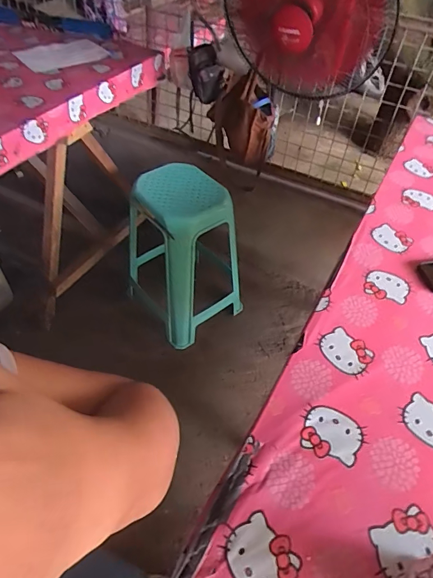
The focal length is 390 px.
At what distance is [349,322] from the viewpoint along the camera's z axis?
0.67 metres

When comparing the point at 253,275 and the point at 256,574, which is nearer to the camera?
the point at 256,574

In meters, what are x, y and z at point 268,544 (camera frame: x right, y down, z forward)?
(0.060, 0.293, 0.453)

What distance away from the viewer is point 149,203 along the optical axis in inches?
51.31

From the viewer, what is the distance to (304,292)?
181.5 cm

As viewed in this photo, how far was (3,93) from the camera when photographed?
1256 millimetres

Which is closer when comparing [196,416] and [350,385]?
[350,385]

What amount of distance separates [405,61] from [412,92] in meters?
0.10

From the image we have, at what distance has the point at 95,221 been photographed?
1.76m

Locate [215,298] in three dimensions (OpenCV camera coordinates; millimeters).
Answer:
(-4, 41, 1646)

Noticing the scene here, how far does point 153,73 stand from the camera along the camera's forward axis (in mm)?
1466

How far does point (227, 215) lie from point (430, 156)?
0.62m

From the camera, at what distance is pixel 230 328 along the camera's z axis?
1.74 m

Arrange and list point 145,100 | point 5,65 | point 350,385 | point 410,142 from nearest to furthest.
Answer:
1. point 350,385
2. point 410,142
3. point 5,65
4. point 145,100

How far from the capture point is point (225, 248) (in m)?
2.08

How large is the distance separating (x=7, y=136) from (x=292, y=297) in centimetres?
126.9

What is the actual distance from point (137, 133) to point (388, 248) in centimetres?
139.5

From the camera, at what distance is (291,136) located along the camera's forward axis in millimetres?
1505

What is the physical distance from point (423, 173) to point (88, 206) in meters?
1.32

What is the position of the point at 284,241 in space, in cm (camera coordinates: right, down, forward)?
(31.1, -21.9, 179.8)

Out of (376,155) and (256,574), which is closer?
(256,574)

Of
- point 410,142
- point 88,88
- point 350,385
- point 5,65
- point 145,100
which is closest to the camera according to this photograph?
point 350,385

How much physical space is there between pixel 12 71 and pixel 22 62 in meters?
0.10
